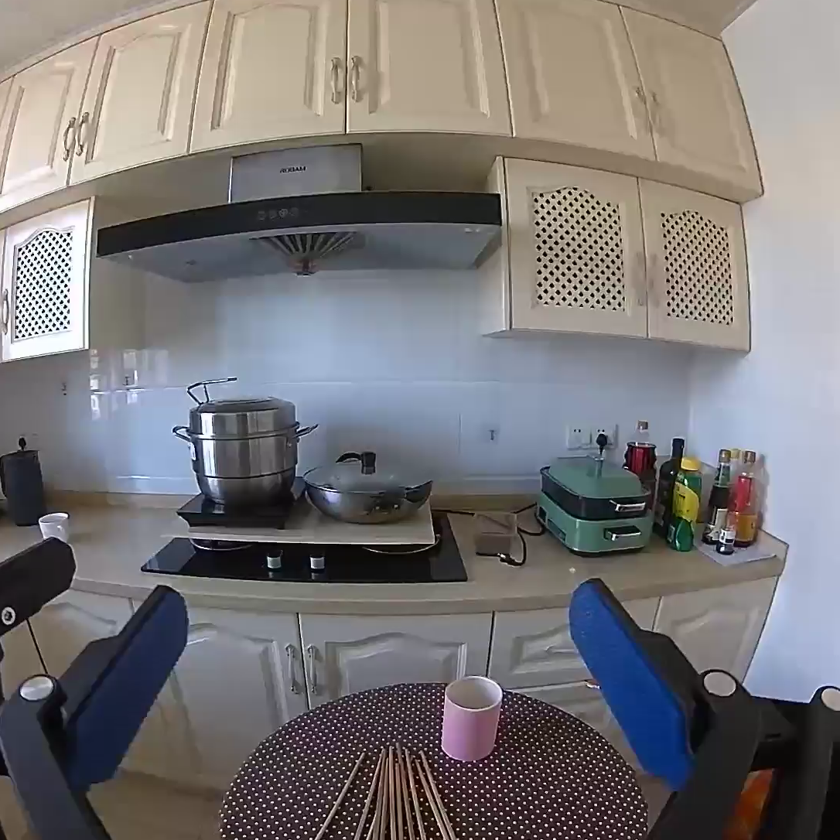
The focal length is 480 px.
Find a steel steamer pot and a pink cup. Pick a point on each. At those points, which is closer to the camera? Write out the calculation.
Steel steamer pot: pixel (244, 440), depth ≈ 108.6 cm
Pink cup: pixel (472, 698), depth ≈ 62.1 cm
Compare the depths: 62.1 < 108.6
Answer: pink cup
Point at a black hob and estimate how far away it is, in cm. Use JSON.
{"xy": [210, 559], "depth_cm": 109.3}
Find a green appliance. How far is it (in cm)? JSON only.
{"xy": [597, 507], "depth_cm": 101.5}
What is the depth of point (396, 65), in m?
0.827
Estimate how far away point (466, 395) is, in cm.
140.8
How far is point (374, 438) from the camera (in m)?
1.447
